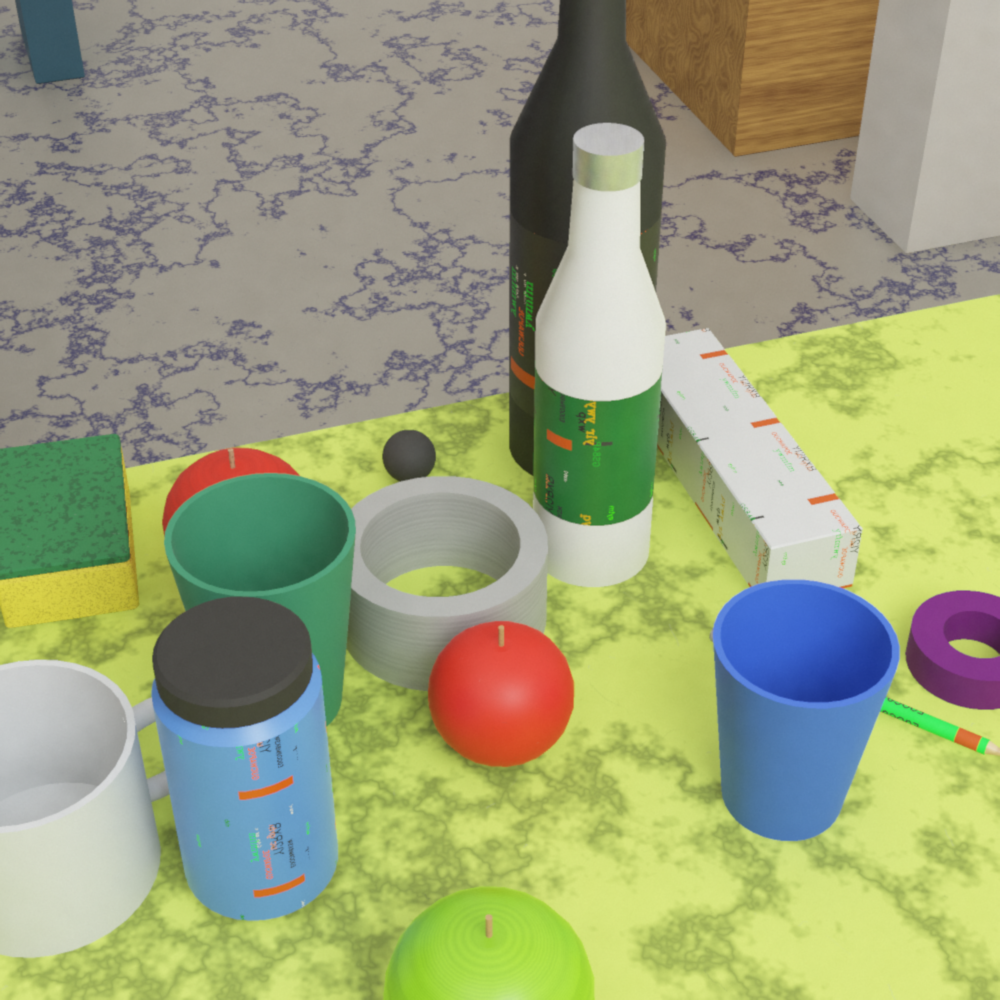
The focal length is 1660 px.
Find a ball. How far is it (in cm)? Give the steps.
Location: (408, 455)
Edge pixels: (382, 459), (434, 449)
Size in pixels = sqrt((434 - 382)^2 + (459 - 449)^2) = 53 px
Physical size ≈ 2.8 cm
Depth = focal length * physical size / size in pixels = 1660 * 2.8 / 53 = 87.7 cm
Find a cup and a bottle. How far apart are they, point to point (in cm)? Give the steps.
Cup: pixel (787, 740), depth ≈ 65.8 cm
Bottle: pixel (599, 374), depth ≈ 75.1 cm
Gap across the image ≈ 16.7 cm
Depth gap = 75.1 - 65.8 = 9.3 cm
Total distance = sqrt(gap across the image^2 + depth gap^2) = sqrt(16.7^2 + 9.3^2) = 19.1 cm
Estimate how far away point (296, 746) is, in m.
0.620
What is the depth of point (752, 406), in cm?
88.5
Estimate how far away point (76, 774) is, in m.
0.725
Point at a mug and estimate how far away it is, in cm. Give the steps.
Location: (93, 839)
Edge pixels: (84, 945), (85, 667)
Size in pixels = sqrt((85 - 84)^2 + (945 - 667)^2) = 278 px
Physical size ≈ 11.1 cm
Depth = focal length * physical size / size in pixels = 1660 * 11.1 / 278 = 66.3 cm
